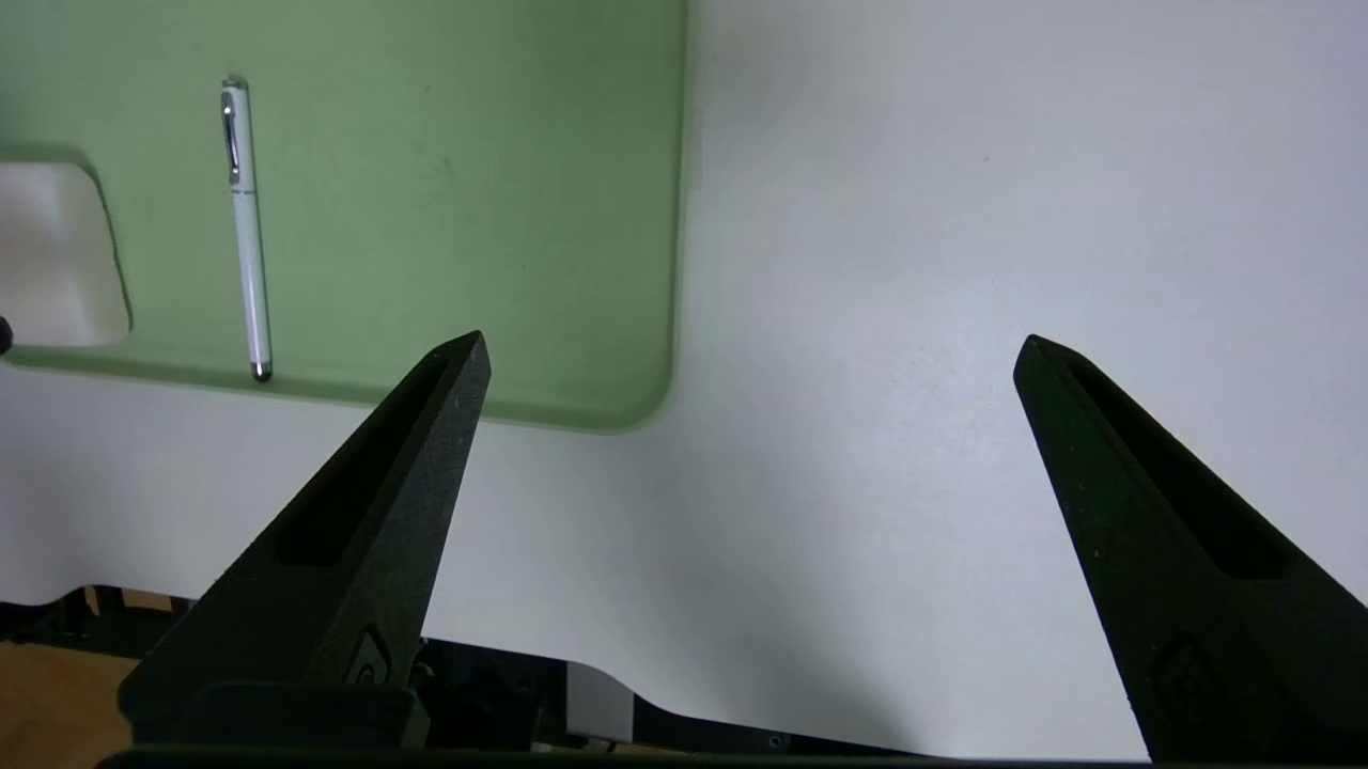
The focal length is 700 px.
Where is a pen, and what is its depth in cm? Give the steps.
Pixel: (246, 235)
Edges: (233, 77), (260, 381)
Span in the image = √((260 − 233)² + (381 − 77)²) = 305 px
Real span ≈ 14.0 cm
Distance from the camera = focal length × real span ÷ span in the image = 700 × 14.0 ÷ 305 = 32.1 cm
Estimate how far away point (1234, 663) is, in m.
0.073
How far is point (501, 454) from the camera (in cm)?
34.2
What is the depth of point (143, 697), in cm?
6.4
